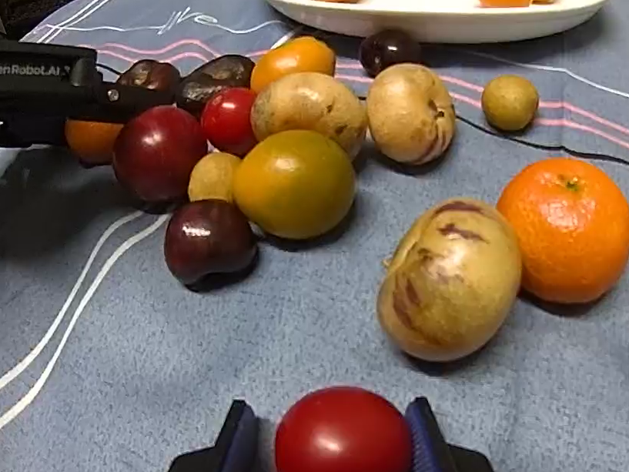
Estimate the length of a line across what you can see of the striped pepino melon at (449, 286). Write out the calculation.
Actual span ≈ 4.4 cm
Endpoints: (410, 356), (493, 208)
Span in pixels = sqrt((493 - 410)^2 + (356 - 208)^2) = 170 px
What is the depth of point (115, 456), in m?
0.13
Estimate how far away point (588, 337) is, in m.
0.13
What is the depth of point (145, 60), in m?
0.25
